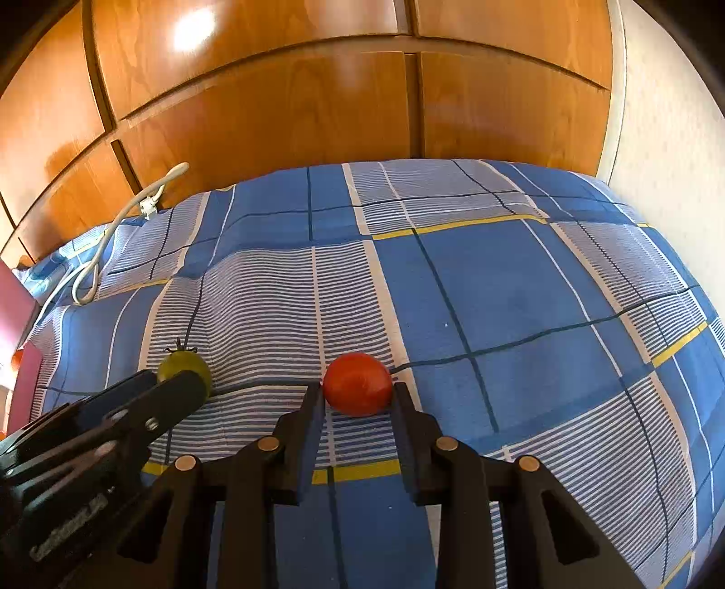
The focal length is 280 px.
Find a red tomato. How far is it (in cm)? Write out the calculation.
Pixel: (356, 383)
Endpoints: (322, 384), (392, 384)
Span in the image = 392 - 322 = 70 px
Physical span ≈ 2.9 cm
Distance from the camera = focal length × physical span / span in the image = 280 × 2.9 / 70 = 11.6 cm
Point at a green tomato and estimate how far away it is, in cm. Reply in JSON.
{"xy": [182, 359], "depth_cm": 12.1}
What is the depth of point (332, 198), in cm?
24.0
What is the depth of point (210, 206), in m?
0.27
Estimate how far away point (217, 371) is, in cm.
14.1
